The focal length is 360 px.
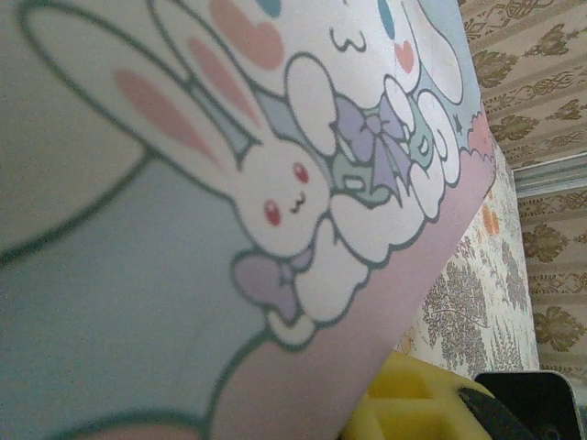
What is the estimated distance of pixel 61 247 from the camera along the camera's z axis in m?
0.035

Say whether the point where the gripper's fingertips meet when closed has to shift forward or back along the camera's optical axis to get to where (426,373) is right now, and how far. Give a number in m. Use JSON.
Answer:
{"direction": "back", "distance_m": 0.025}

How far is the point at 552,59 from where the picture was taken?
0.425 meters

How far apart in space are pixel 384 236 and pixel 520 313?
506 mm

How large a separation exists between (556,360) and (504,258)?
0.228m

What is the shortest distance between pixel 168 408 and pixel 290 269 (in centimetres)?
2.3

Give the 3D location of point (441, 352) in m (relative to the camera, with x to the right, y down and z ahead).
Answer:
(0.101, 0.092, 0.246)

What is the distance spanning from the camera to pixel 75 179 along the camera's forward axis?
36mm

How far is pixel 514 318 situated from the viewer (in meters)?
0.436

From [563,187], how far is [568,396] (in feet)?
2.037

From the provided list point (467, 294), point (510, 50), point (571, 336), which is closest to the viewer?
point (467, 294)

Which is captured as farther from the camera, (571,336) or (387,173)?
(571,336)

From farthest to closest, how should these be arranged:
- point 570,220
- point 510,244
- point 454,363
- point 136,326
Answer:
point 570,220
point 510,244
point 454,363
point 136,326

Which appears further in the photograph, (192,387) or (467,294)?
(467,294)

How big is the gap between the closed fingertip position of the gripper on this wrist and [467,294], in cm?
26.5

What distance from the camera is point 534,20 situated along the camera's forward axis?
0.384 m

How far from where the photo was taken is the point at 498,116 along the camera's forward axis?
1.724ft

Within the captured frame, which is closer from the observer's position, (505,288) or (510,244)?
(505,288)

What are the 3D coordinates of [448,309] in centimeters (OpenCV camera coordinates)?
(11.6, 6.8, 27.2)

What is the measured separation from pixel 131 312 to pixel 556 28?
0.515 meters

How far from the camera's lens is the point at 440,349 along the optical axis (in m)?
0.246

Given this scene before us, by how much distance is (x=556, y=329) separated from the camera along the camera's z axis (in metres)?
0.553

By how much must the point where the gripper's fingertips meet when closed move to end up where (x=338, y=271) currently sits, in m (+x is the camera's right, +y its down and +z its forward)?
(0.005, -0.026, -0.037)

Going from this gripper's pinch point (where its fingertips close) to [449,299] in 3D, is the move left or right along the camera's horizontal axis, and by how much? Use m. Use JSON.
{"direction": "right", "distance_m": 0.117}

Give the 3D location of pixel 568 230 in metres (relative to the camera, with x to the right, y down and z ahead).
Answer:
(0.454, 0.017, 0.591)

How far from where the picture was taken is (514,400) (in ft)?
0.454

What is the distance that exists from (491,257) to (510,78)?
0.239 m
